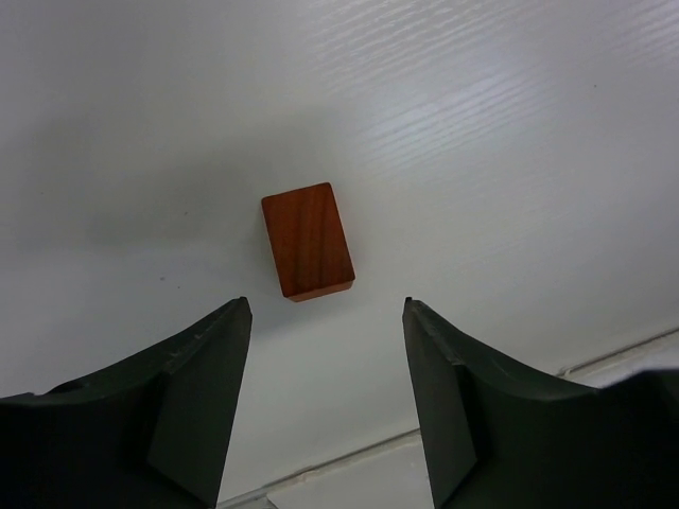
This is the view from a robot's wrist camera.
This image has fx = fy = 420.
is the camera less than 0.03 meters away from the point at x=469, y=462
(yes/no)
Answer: no
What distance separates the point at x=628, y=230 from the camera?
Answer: approximately 0.220 meters
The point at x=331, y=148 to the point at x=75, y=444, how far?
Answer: approximately 0.131 meters
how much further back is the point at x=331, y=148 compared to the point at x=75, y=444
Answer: approximately 0.109 meters
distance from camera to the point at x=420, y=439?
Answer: approximately 0.292 meters
